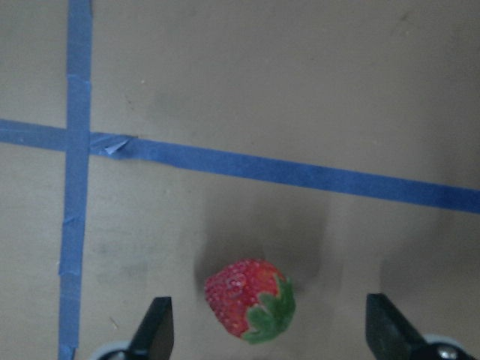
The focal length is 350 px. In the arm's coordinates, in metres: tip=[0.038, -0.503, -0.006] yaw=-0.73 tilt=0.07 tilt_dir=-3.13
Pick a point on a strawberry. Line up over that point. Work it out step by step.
Strawberry: pixel (249, 295)
Where the gripper would land: (267, 306)
Error right in the picture ~ -0.007 m
Error up in the picture ~ 0.019 m
Picture right, in the arm's axes = (cos(yaw), sin(yaw)) = (cos(-0.73), sin(-0.73)) = (0.745, -0.667)
Picture up, in the arm's axes = (-sin(yaw), cos(yaw)) = (0.667, 0.745)
Move = error right * picture right + error up * picture up = -0.007 * (0.745, -0.667) + 0.019 * (0.667, 0.745) = (0.007, 0.019) m
Goal = tip + move = (0.038, -0.503) + (0.007, 0.019) = (0.045, -0.484) m
Length of the move = sqrt(0.007**2 + 0.019**2) = 0.02025 m
Lined up to begin with (within 0.02 m)? 0.02025 >= 0.02, so no
